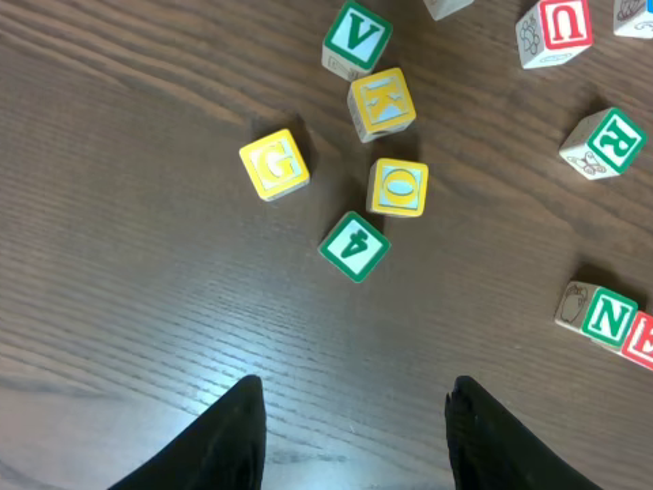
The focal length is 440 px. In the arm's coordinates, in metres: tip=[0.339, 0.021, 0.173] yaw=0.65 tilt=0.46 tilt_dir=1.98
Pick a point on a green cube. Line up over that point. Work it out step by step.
Green cube: at (354, 247)
Spot straight below the gripper: (316, 297)
Error right in the image ≈ 0.019 m
Error up in the image ≈ 0.032 m
Image right, in the arm's axes = (cos(yaw), sin(yaw)) = (cos(0.65), sin(0.65)) = (0.796, 0.605)
Image up, in the arm's axes = (-sin(yaw), cos(yaw)) = (-0.605, 0.796)
Move = error right × image right + error up × image up = 0.019 × (0.796, 0.605) + 0.032 × (-0.605, 0.796) = (-0.004, 0.037) m
Goal = tip + move = (0.339, 0.021) + (-0.004, 0.037) = (0.335, 0.058) m
Length of the move = √((-0.004)² + 0.037²) = 0.037 m
Lined up before moving (within 0.02 m)? 0.037 ≥ 0.02, so no
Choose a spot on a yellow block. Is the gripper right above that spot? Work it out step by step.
Yellow block: at (272, 158)
Spot straight below the gripper: (316, 297)
Error right in the image ≈ -0.026 m
Error up in the image ≈ 0.080 m
Image right, in the arm's axes = (cos(yaw), sin(yaw)) = (cos(0.65), sin(0.65)) = (0.796, 0.605)
Image up, in the arm's axes = (-sin(yaw), cos(yaw)) = (-0.605, 0.796)
Move = error right × image right + error up × image up = -0.026 × (0.796, 0.605) + 0.080 × (-0.605, 0.796) = (-0.069, 0.048) m
Goal = tip + move = (0.339, 0.021) + (-0.069, 0.048) = (0.270, 0.069) m
Length of the move = √((-0.069)² + 0.048²) = 0.084 m
Lined up (within 0.02 m)? 0.084 ≥ 0.02, so no
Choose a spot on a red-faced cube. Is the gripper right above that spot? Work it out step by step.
Red-faced cube: at (646, 347)
Spot straight below the gripper: (316, 297)
Error right in the image ≈ 0.198 m
Error up in the image ≈ -0.029 m
Image right, in the arm's axes = (cos(yaw), sin(yaw)) = (cos(0.65), sin(0.65)) = (0.796, 0.605)
Image up, in the arm's axes = (-sin(yaw), cos(yaw)) = (-0.605, 0.796)
Move = error right × image right + error up × image up = 0.198 × (0.796, 0.605) + (-0.029) × (-0.605, 0.796) = (0.175, 0.097) m
Goal = tip + move = (0.339, 0.021) + (0.175, 0.097) = (0.514, 0.118) m
Length of the move = √(0.175² + 0.097²) = 0.200 m
Lined up (within 0.02 m)? 0.200 ≥ 0.02, so no
